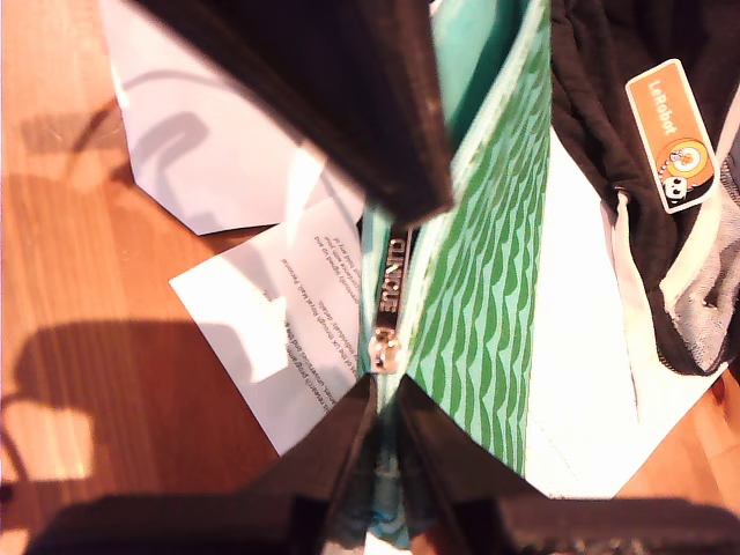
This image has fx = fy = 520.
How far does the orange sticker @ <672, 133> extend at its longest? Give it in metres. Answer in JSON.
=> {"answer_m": 0.100}
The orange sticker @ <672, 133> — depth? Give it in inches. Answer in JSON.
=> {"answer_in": 13.6}
